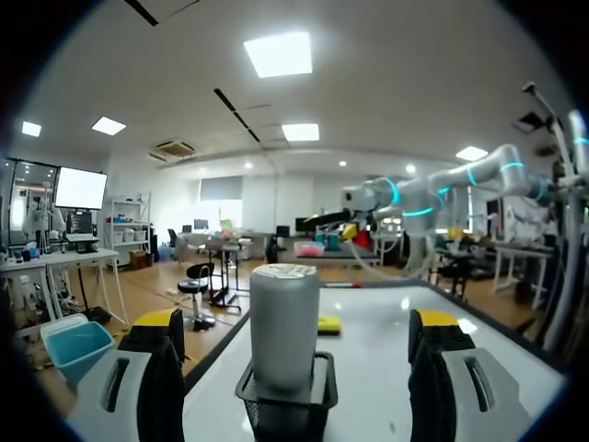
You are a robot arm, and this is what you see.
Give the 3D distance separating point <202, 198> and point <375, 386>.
The distance is about 552.4 cm.

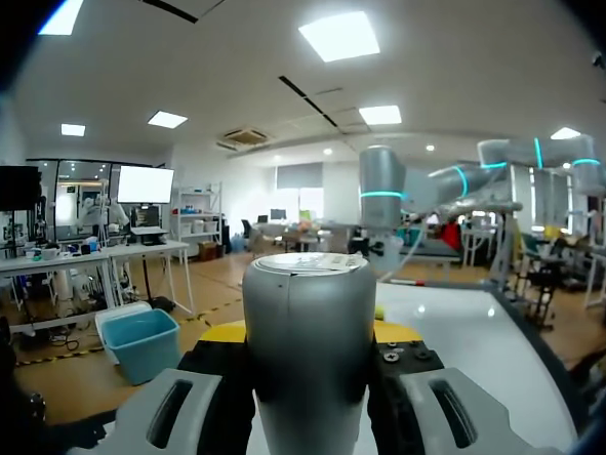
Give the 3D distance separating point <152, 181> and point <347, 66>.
The distance is about 236.2 cm.

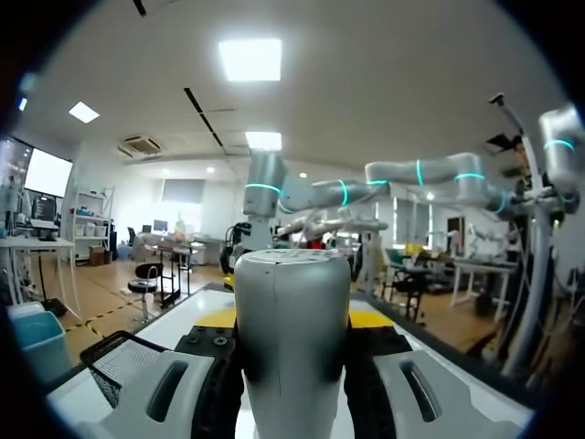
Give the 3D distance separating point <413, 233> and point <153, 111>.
The distance is about 595.9 cm.

